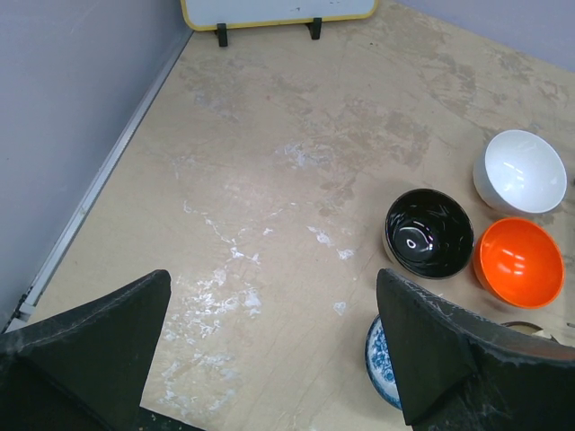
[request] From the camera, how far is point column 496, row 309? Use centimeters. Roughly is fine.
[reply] The depth is 46 centimeters.
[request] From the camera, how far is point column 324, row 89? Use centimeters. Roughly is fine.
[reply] About 53 centimeters from the camera.
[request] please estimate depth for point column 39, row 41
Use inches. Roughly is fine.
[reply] Estimated at 13 inches.
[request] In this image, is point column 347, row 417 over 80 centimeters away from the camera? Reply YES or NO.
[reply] NO
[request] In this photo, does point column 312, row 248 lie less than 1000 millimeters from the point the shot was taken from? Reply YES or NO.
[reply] YES
